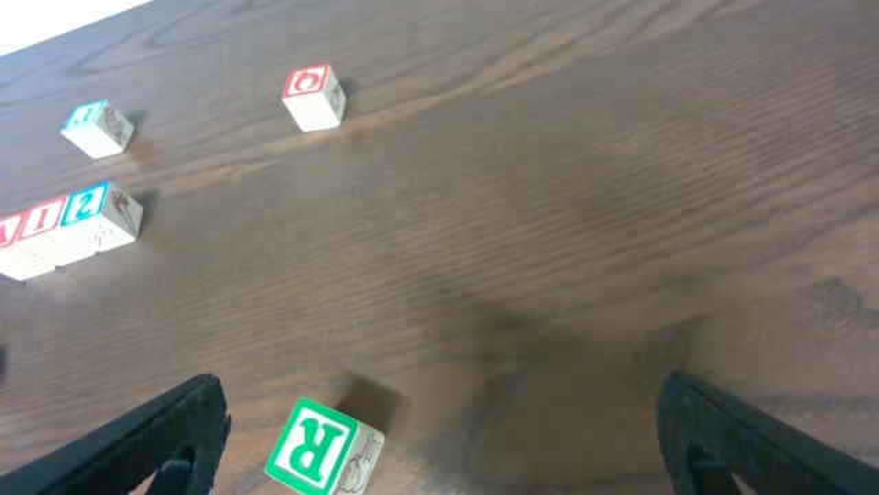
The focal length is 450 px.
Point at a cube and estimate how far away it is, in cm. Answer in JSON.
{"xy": [312, 96], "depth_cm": 28.8}
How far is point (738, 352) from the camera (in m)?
0.18
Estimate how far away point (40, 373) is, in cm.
25.6
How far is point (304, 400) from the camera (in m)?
0.18
